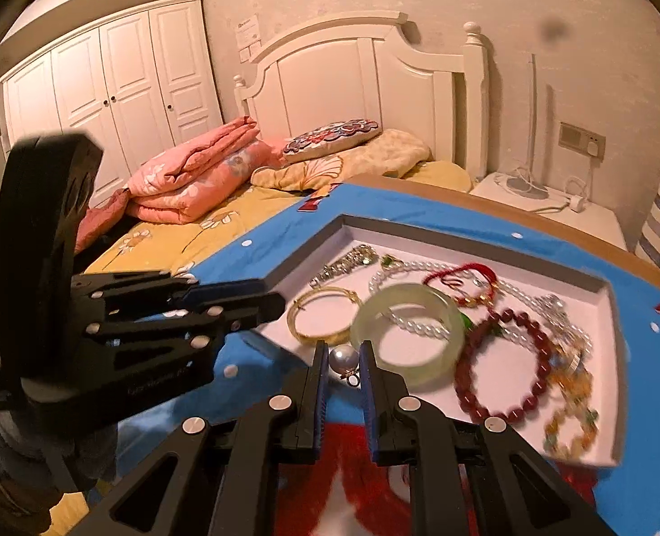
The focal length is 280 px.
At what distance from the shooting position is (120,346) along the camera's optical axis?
82mm

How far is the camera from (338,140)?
86.2 centimetres

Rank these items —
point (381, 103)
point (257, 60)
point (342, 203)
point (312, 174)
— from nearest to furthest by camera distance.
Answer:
1. point (342, 203)
2. point (312, 174)
3. point (381, 103)
4. point (257, 60)

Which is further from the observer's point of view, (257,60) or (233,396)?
(257,60)

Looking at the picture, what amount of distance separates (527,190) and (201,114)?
2.211 metres

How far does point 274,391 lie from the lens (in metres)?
0.181

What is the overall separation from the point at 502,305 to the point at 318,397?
19.0 centimetres

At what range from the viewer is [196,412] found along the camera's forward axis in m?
0.171

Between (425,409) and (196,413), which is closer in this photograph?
(425,409)

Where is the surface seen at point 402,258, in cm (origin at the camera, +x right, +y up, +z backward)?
(7.3, 1.0, -27.4)

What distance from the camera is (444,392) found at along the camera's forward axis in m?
0.155

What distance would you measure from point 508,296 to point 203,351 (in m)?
0.233

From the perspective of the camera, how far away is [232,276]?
29.7 cm

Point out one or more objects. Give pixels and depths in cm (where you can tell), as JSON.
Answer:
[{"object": "dark red bead bracelet", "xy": [504, 368]}, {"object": "white pearl strand", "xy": [411, 266]}, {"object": "shallow grey-rimmed white tray", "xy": [312, 248], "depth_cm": 27.8}, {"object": "pale green jade bangle", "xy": [409, 329]}, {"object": "red cord", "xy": [461, 277]}, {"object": "thin gold bangle", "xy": [323, 316]}]

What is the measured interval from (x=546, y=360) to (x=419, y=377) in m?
0.088

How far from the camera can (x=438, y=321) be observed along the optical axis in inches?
7.95

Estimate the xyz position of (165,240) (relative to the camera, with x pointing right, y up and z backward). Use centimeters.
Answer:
(-59.1, 10.6, -86.9)

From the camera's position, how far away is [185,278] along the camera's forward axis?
0.516ft
